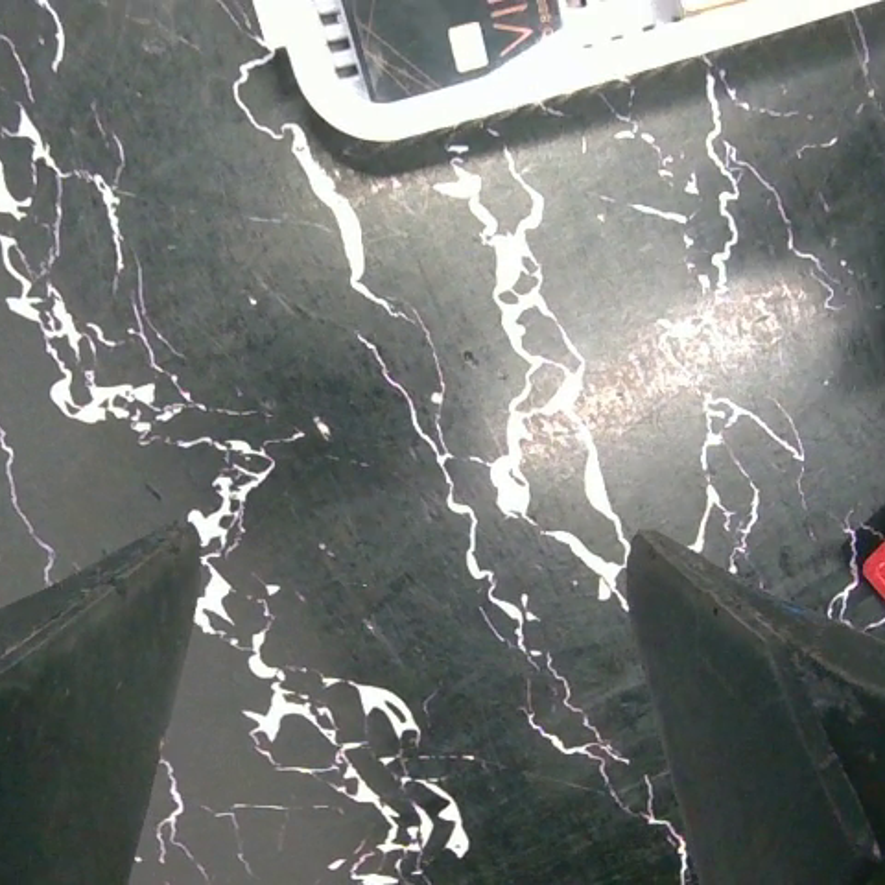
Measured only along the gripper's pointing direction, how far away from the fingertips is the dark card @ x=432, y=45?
136 mm
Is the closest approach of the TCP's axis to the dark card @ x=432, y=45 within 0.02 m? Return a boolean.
false
